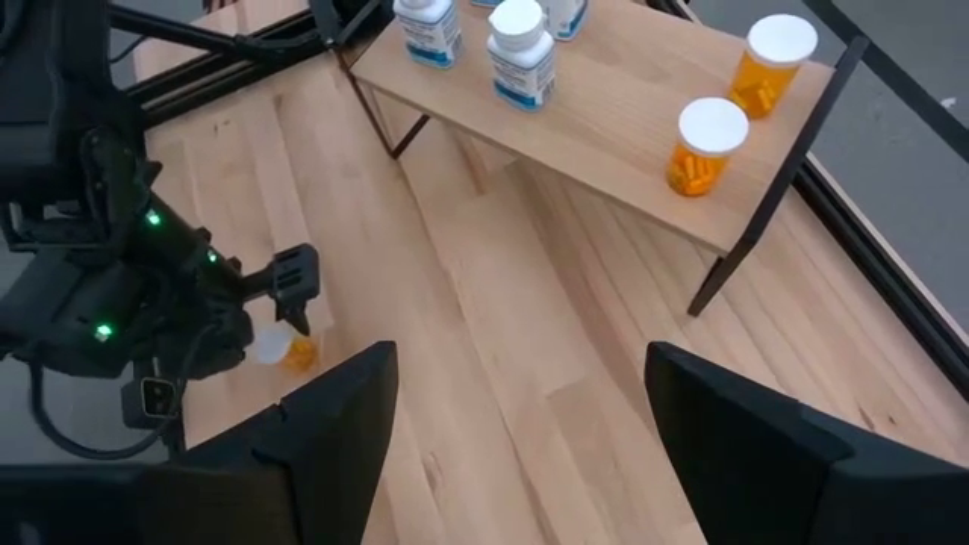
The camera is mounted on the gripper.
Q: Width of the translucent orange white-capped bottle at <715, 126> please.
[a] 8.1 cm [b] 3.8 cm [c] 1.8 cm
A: b
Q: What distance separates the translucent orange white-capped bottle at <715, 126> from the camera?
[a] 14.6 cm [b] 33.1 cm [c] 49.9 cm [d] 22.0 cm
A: b
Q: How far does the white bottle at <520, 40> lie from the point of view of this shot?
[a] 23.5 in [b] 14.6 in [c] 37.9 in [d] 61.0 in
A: b
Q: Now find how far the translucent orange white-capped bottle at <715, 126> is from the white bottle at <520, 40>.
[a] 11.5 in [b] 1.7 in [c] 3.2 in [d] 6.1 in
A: d
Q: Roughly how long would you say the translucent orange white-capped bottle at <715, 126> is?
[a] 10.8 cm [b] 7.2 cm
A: b
